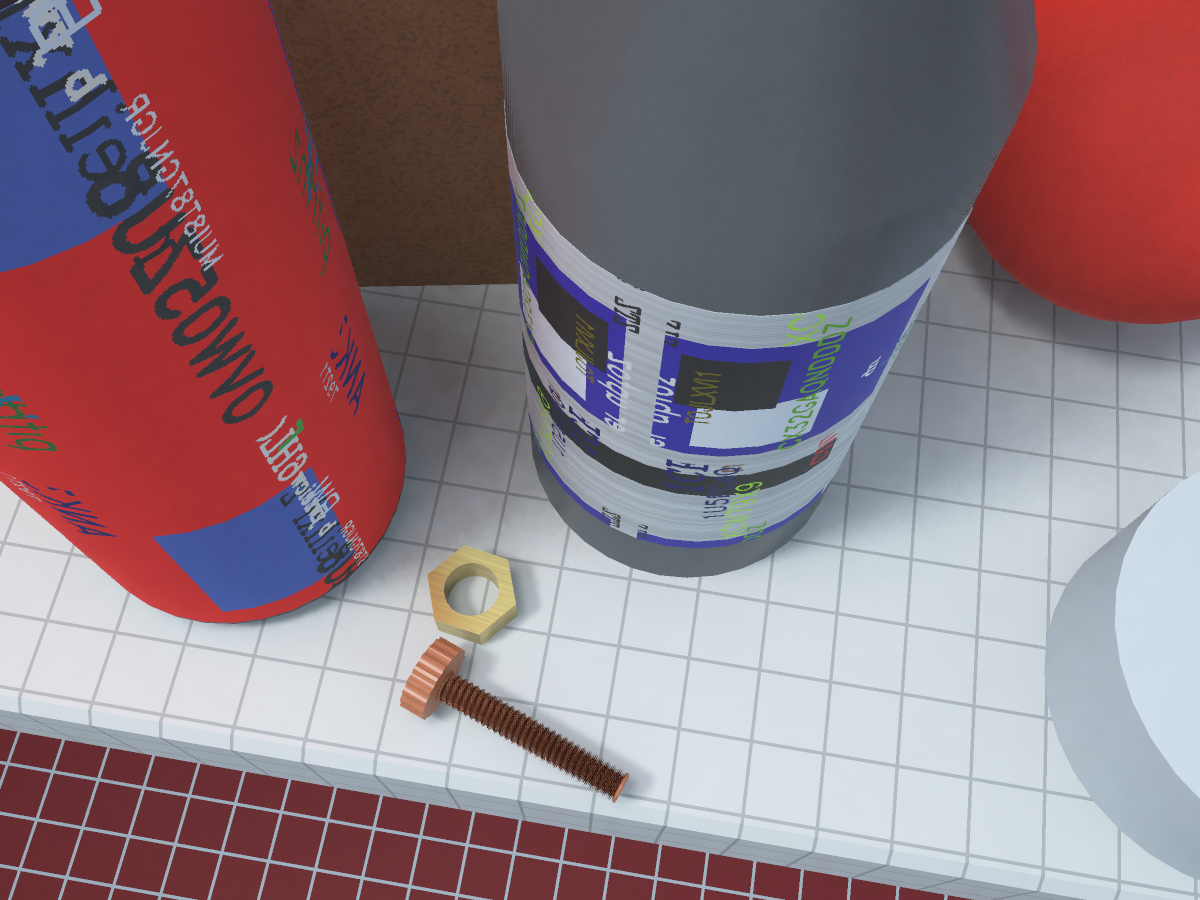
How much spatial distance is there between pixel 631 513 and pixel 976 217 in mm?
79

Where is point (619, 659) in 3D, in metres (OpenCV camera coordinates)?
(0.003, 0.033, 0.194)

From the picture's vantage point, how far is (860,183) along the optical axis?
10.5cm

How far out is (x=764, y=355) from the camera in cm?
12.9

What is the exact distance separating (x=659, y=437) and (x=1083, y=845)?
95mm

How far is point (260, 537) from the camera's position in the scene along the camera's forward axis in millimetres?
163

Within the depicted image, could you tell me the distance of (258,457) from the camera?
0.478 feet

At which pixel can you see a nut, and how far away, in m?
[464,569], 0.195 m

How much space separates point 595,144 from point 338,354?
0.054 metres

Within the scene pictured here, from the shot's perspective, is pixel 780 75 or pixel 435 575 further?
pixel 435 575

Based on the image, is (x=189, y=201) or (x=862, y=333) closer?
(x=189, y=201)

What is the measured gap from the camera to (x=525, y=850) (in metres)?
1.075

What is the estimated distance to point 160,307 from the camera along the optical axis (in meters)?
0.112

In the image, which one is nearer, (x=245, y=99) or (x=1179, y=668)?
(x=245, y=99)

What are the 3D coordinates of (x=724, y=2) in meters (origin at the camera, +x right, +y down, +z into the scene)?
(0.010, -0.035, 0.095)

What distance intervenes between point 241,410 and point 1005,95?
8.5 cm

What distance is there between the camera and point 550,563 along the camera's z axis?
0.200 meters

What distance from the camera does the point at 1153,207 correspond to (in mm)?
176
